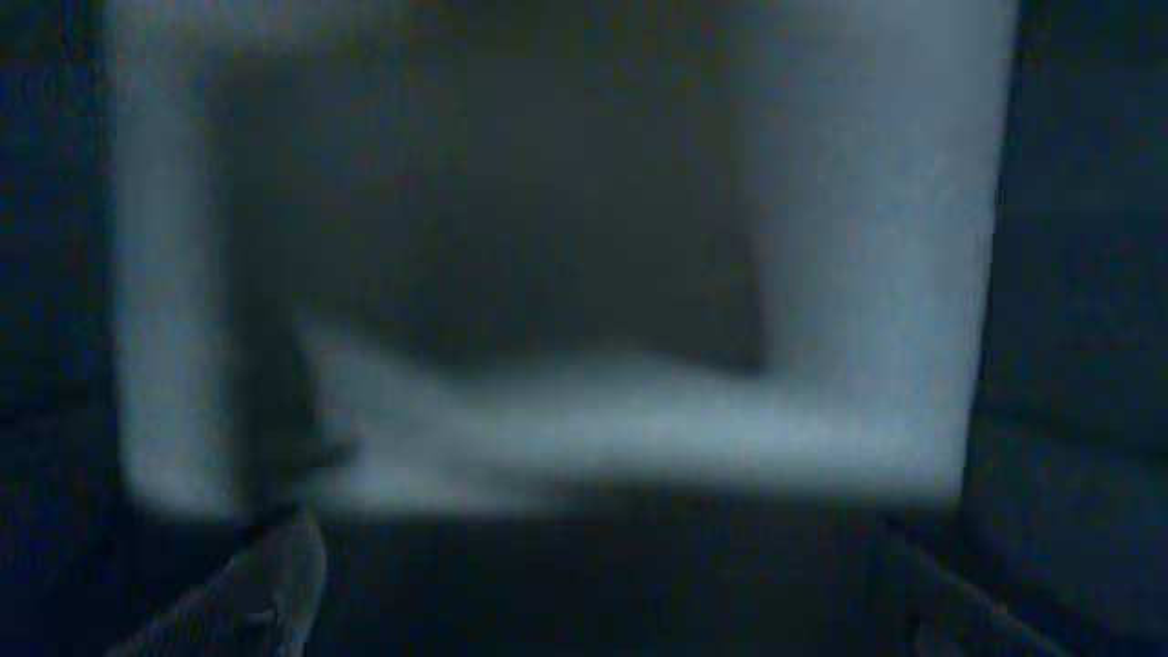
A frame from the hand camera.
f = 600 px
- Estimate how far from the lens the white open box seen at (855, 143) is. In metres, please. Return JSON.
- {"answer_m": 0.119}
